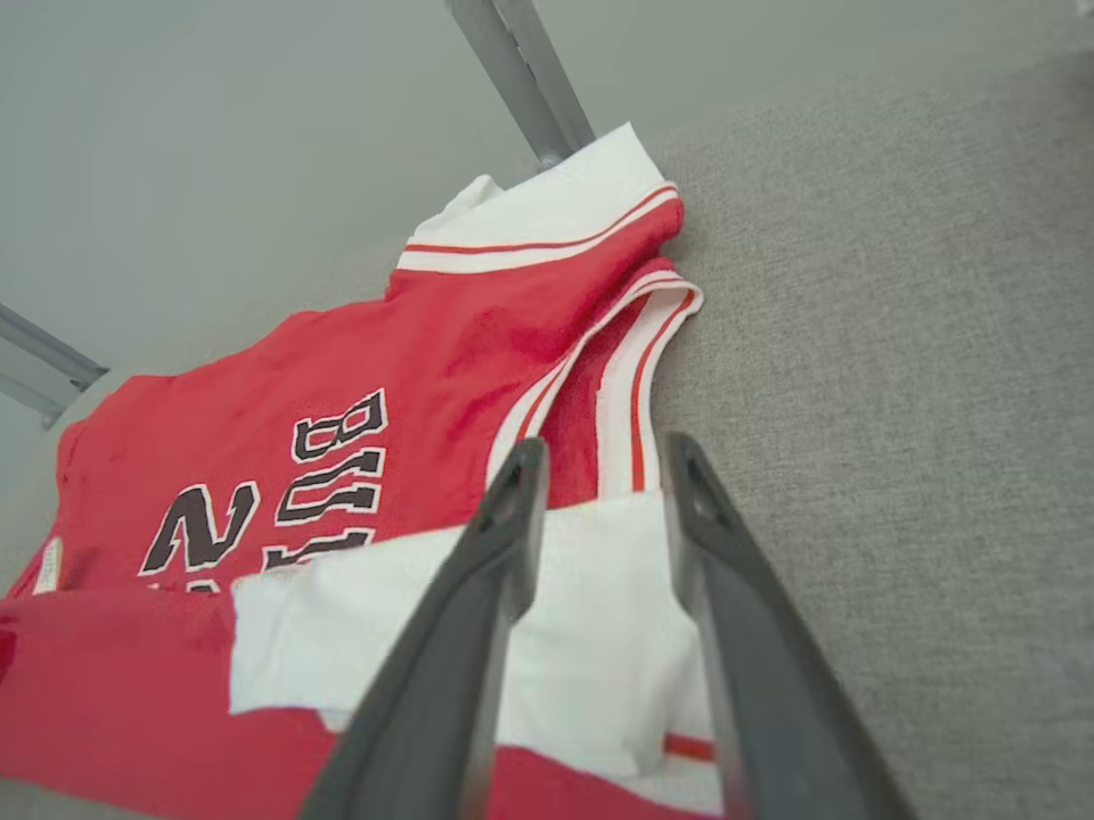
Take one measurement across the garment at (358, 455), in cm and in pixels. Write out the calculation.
Real size ≈ 37.8 cm
Edge pixels: (15, 776), (659, 174)
Size in the image = sqrt((659 - 15)^2 + (776 - 174)^2) = 882 px
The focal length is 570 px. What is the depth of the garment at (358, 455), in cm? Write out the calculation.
Distance from the camera = focal length * real size / size in the image = 570 * 37.8 / 882 = 24.4 cm
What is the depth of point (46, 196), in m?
0.753
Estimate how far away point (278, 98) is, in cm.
61.8
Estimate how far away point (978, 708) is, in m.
0.111
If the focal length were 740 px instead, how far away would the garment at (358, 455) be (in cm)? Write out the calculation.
Distance from the camera = focal length * real size / size in the image = 740 * 37.8 / 882 = 31.7 cm
